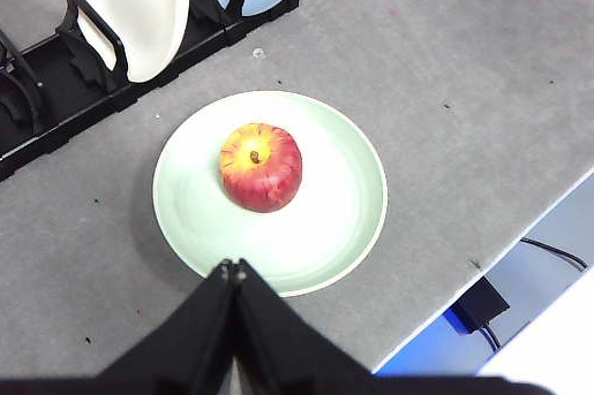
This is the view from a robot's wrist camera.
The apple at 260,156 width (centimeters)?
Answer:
6.8 centimeters.
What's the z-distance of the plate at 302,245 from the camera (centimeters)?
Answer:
44.2 centimeters.
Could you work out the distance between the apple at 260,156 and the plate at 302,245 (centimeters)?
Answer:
8.8 centimeters.
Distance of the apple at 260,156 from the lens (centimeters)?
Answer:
41.7 centimeters.
